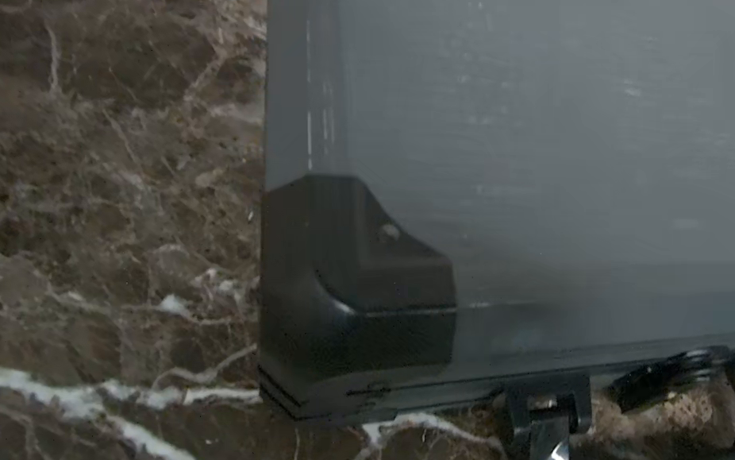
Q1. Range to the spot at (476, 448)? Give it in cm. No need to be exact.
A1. 23 cm.

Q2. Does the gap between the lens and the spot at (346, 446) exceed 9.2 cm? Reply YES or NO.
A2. YES

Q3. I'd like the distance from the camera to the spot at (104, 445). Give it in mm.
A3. Maybe 215 mm.

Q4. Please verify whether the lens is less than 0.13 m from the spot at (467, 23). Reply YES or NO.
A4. NO

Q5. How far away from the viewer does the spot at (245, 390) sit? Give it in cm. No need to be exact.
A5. The depth is 23 cm.

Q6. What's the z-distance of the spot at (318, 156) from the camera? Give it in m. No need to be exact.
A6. The spot at (318, 156) sits about 0.15 m away.

